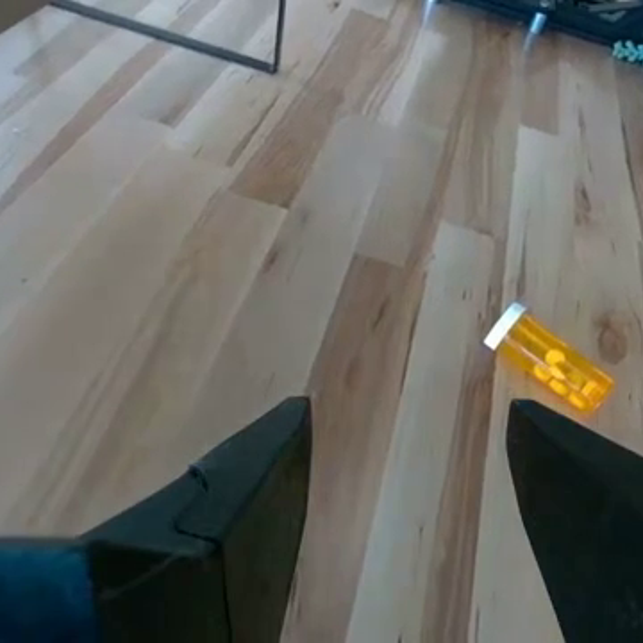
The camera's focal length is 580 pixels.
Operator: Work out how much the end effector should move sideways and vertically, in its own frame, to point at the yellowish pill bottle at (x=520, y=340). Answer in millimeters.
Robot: It's 67 millimeters right and 53 millimeters down.
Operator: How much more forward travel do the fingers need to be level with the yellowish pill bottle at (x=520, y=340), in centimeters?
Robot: Roughly 18.1 centimeters.
